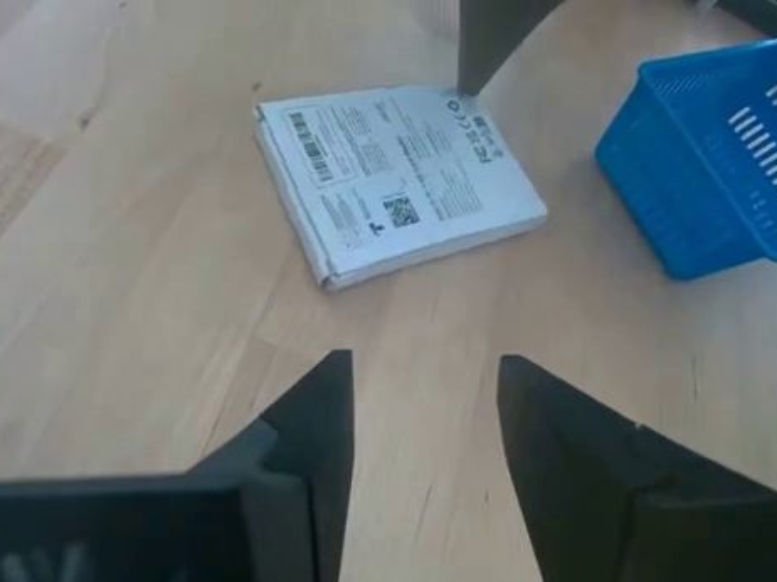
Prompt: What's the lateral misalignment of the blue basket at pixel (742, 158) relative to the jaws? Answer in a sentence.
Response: In the left-right direction, the blue basket at pixel (742, 158) is displaced from the claw by 223 millimeters right.

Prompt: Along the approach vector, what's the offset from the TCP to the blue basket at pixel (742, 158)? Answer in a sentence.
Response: Projected onto the approach axis, the distance from the fingertips to the blue basket at pixel (742, 158) comes to 270 millimeters.

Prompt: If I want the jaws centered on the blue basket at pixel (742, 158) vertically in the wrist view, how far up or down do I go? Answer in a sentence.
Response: In the gripper's frame, the blue basket at pixel (742, 158)'s up/down displacement from the approach line is 17 millimeters up.

